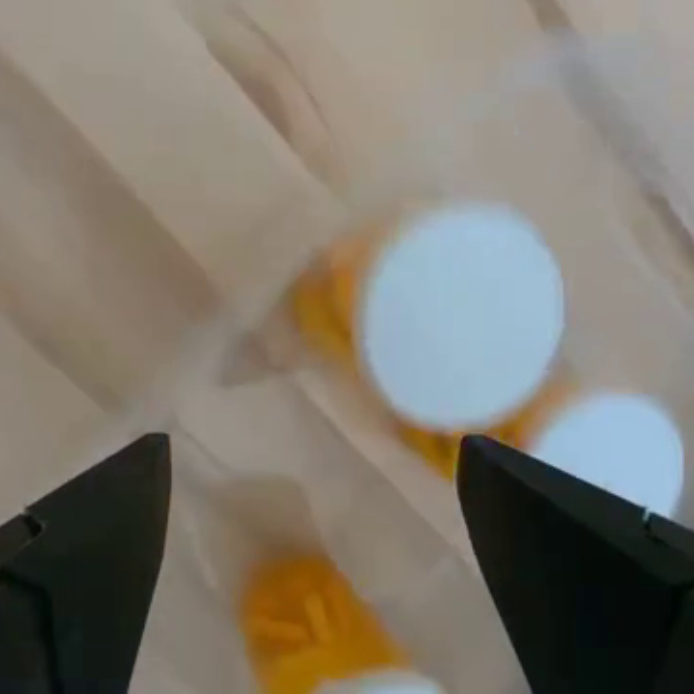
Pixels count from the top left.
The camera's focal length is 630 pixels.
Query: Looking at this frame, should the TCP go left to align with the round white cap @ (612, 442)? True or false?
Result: false
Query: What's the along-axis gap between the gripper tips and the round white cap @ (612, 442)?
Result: 2 cm
